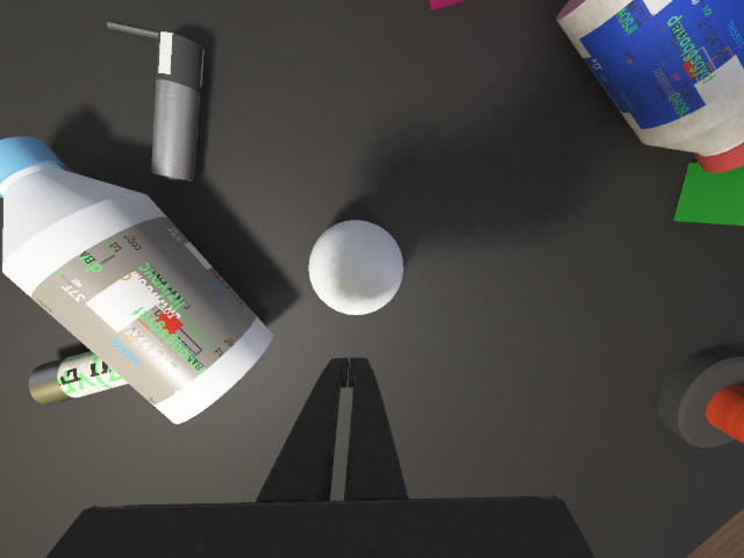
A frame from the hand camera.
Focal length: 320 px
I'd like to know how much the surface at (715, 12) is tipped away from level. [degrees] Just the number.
11
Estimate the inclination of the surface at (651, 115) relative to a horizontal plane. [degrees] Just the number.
84
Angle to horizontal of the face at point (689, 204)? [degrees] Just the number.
90
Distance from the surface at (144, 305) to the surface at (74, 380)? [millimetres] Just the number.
96
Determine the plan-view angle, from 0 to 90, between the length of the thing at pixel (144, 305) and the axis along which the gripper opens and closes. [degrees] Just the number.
56
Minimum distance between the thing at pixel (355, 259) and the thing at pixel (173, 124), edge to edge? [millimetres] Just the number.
79
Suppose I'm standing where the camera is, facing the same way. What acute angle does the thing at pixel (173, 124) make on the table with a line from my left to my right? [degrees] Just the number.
79
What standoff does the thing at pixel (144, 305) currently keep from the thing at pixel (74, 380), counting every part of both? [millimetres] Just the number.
14
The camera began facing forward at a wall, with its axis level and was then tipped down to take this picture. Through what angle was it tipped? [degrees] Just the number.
74
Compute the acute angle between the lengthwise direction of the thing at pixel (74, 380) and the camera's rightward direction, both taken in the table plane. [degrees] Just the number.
13
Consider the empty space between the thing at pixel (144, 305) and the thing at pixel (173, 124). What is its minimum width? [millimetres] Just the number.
13
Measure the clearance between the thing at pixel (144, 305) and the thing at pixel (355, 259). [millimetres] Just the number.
37
